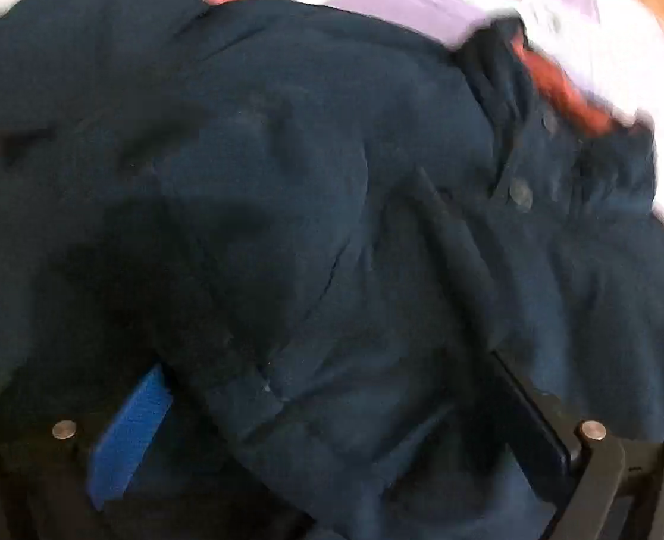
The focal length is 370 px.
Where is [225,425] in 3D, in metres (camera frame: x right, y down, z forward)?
(-0.029, 0.044, 0.093)

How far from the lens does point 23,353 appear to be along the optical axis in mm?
94

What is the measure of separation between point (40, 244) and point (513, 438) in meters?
0.170

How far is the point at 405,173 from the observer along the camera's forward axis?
0.145 meters

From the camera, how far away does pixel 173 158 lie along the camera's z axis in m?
0.110

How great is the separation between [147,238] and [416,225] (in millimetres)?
94

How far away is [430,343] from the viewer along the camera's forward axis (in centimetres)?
11.5

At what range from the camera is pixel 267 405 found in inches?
3.79

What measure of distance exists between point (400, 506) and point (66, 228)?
5.71 inches

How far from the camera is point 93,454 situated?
5.9cm

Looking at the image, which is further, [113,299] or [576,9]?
[576,9]

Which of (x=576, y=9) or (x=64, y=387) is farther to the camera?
(x=576, y=9)

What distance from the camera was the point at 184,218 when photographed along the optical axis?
109 millimetres

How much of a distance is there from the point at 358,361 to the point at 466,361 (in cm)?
3.7

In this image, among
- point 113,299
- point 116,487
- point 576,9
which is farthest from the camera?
point 576,9

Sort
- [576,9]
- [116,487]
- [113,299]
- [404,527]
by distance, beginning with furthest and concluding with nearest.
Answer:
[576,9]
[113,299]
[404,527]
[116,487]

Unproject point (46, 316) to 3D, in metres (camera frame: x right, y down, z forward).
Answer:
(-0.101, 0.018, 0.100)

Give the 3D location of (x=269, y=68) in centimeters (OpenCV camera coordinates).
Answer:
(-2.8, -8.9, 14.5)

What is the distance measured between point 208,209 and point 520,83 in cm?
19.7

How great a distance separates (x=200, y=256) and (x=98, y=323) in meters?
0.045

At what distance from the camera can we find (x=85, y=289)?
0.355 feet

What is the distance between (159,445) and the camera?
3.76 inches

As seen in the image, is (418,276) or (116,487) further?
(418,276)
